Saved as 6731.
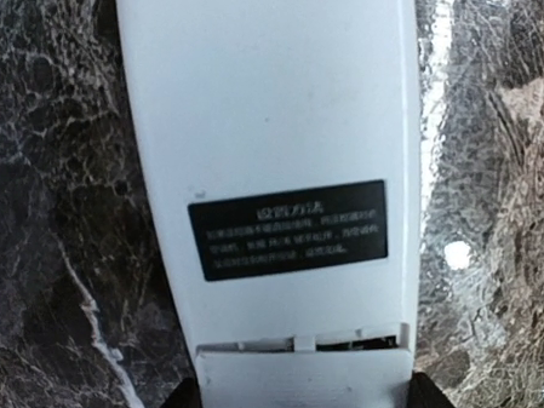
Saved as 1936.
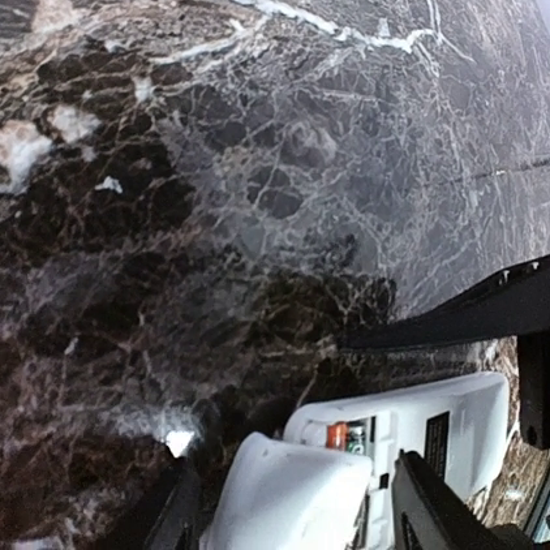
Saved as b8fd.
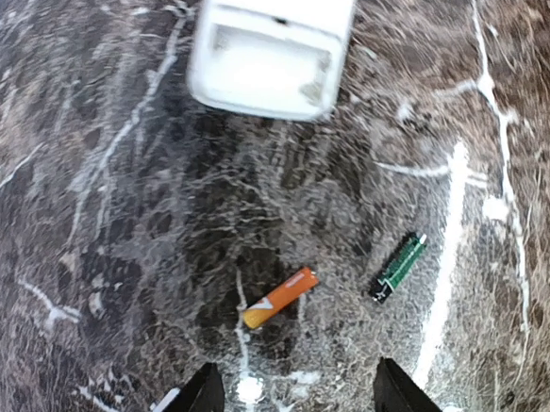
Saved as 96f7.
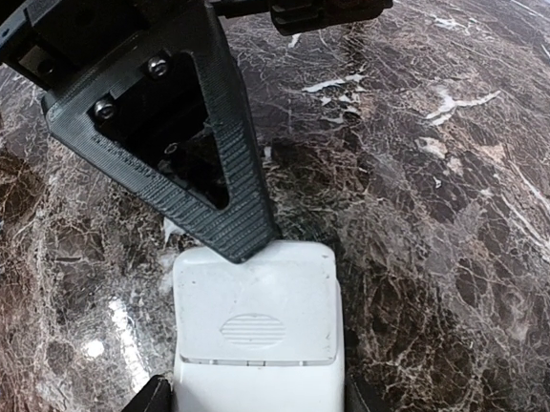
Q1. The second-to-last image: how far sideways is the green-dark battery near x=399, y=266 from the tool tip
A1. Right 52 mm

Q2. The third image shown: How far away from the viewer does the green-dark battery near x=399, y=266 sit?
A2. 157 mm

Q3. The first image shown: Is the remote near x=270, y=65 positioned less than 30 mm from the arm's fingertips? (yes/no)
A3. No

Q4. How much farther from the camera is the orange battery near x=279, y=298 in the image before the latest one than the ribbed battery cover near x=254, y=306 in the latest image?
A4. 66 mm

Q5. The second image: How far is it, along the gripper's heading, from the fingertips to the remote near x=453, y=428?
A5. 46 mm

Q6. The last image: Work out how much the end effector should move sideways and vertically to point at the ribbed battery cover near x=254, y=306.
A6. Left 1 mm, then up 26 mm

